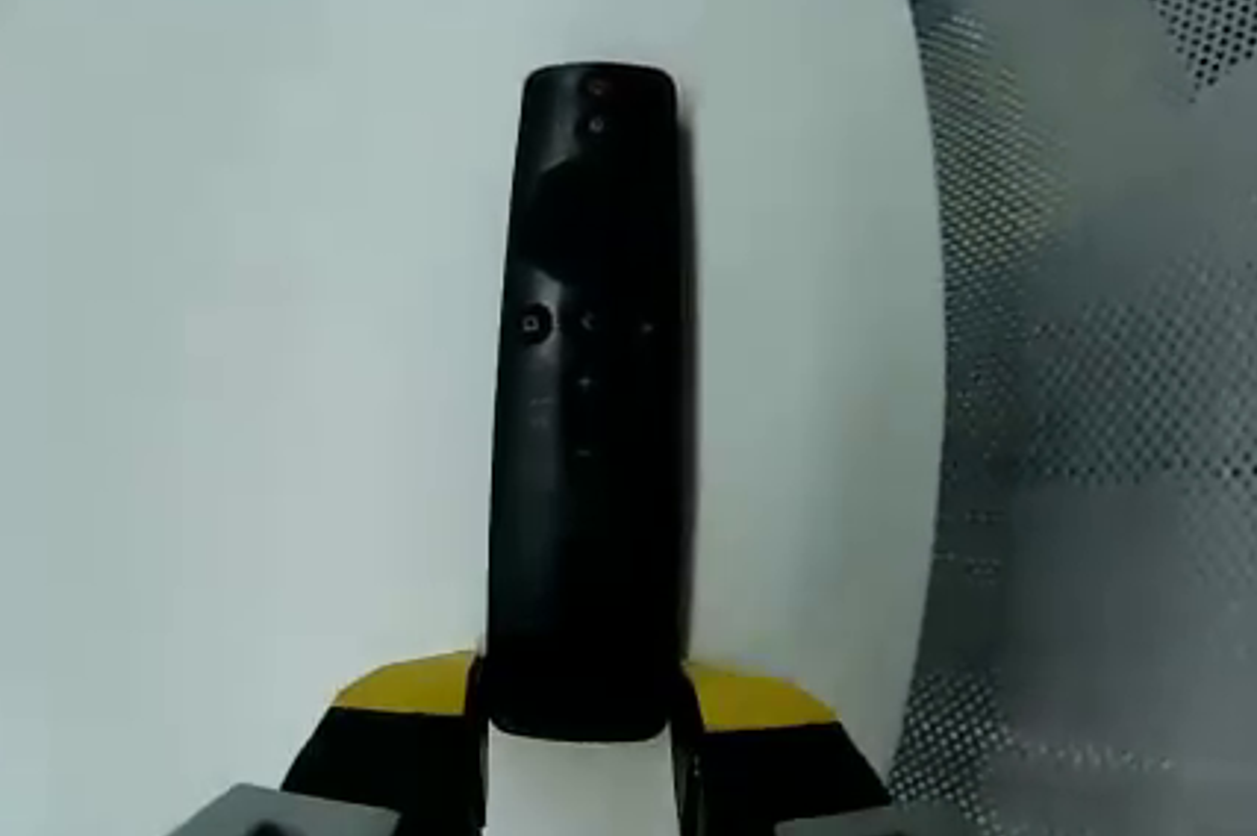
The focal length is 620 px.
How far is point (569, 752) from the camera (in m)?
0.12
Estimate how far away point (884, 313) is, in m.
0.14
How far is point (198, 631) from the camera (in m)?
0.13
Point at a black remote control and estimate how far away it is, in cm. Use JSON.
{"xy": [596, 366], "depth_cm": 11.4}
